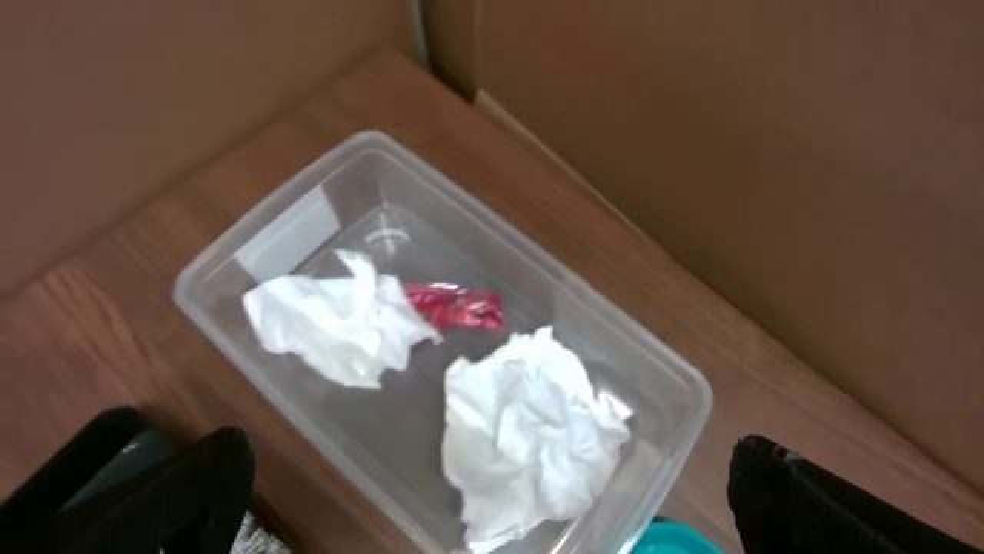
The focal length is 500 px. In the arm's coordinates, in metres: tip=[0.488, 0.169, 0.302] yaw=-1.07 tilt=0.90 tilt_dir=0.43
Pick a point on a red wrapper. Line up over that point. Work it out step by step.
Red wrapper: at (457, 305)
Going straight down, the gripper lands at: (452, 498)
Offset right in the image ≈ -0.003 m
Offset up in the image ≈ 0.143 m
Image right, in the arm's axes = (cos(yaw), sin(yaw)) = (cos(-1.07), sin(-1.07)) = (0.480, -0.877)
Image up, in the arm's axes = (-sin(yaw), cos(yaw)) = (0.877, 0.480)
Move = offset right × image right + offset up × image up = -0.003 × (0.480, -0.877) + 0.143 × (0.877, 0.480) = (0.124, 0.071) m
New position = tip + move = (0.488, 0.169) + (0.124, 0.071) = (0.612, 0.240) m
Length of the move = √(0.124² + 0.071²) = 0.143 m
Lined up to begin with (within 0.02 m)? 0.143 ≥ 0.02, so no
